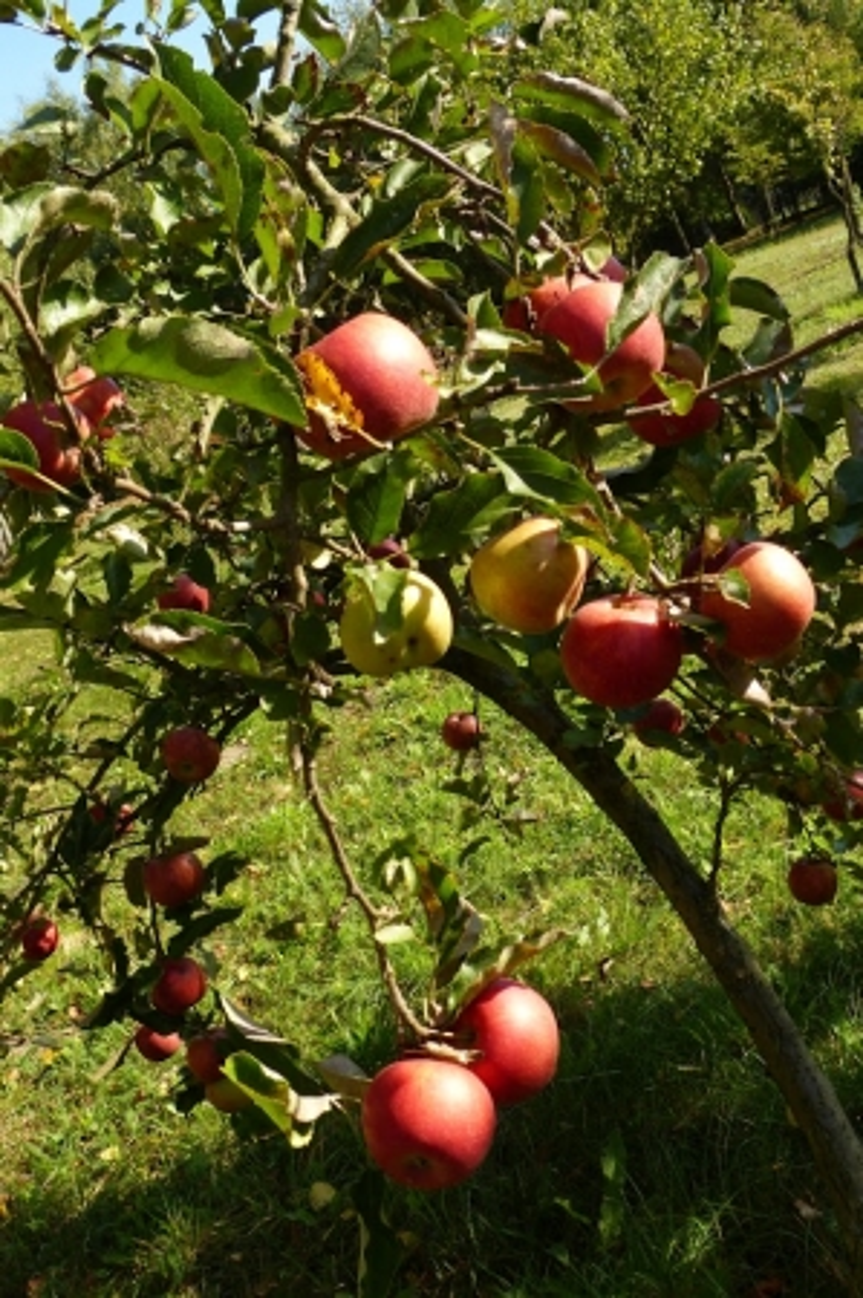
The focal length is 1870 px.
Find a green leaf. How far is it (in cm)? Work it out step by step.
Position in the image: (206, 364)
Edge pixels: (102, 338), (301, 390)
Span in pixels = √((301 − 102)² + (390 − 338)²) = 206 px
True span ≈ 9.4 cm
Distance from the camera = focal length × true span / span in pixels = 1870 × 9.4 / 206 = 85.3 cm
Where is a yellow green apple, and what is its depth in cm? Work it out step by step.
Position in the image: (529, 578)
Edge pixels: (480, 607), (578, 546)
Span in pixels = √((578 − 480)² + (607 − 546)²) = 115 px
True span ≈ 6.1 cm
Distance from the camera = focal length × true span / span in pixels = 1870 × 6.1 / 115 = 99.2 cm
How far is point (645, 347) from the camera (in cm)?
97.6
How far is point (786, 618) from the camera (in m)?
0.987
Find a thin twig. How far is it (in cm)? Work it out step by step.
Position in the image: (359, 898)
Edge pixels: (304, 745), (419, 1039)
Span in pixels = √((419 − 304)² + (1039 − 745)²) = 316 px
True span ≈ 17.6 cm
Distance from the camera = focal length × true span / span in pixels = 1870 × 17.6 / 316 = 104.2 cm
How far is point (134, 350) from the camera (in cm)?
86.0
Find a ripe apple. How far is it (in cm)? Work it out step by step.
Position in the image: (368, 385)
Edge pixels: (310, 445), (414, 333)
Span in pixels = √((414 − 310)² + (445 − 333)²) = 153 px
True span ≈ 7.7 cm
Distance from the camera = focal length × true span / span in pixels = 1870 × 7.7 / 153 = 94.1 cm
